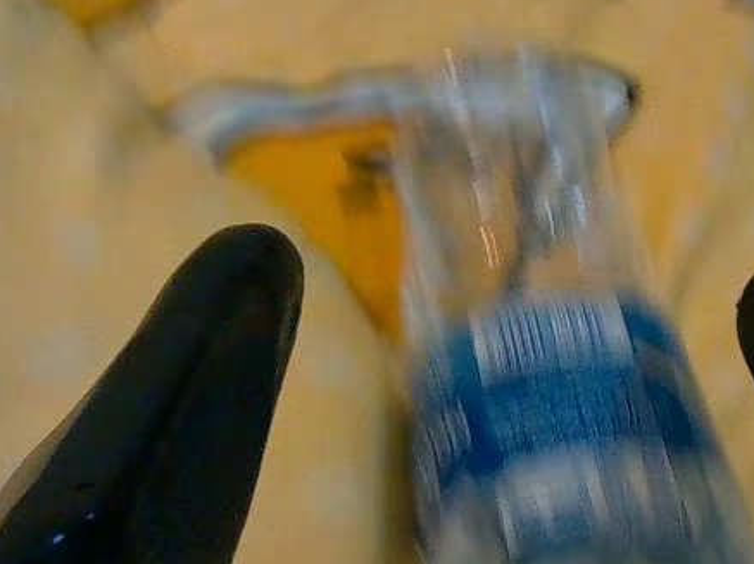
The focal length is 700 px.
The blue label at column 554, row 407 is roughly 5.2 cm across.
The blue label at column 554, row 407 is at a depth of 12.3 cm.
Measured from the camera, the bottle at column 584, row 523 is 11.0 cm away.
